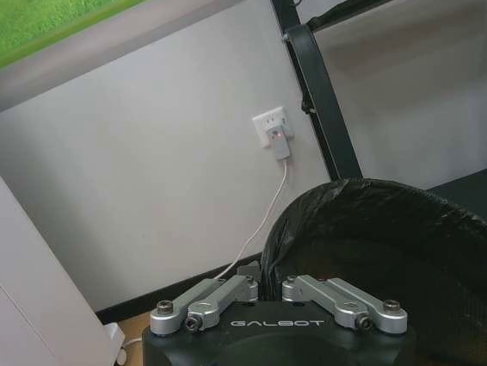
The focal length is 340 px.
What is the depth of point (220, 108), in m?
0.86
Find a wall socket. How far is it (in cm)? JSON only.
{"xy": [274, 118], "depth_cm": 86.0}
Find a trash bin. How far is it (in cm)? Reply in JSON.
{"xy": [407, 245], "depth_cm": 31.4}
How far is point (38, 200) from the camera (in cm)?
92.8
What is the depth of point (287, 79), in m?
0.84
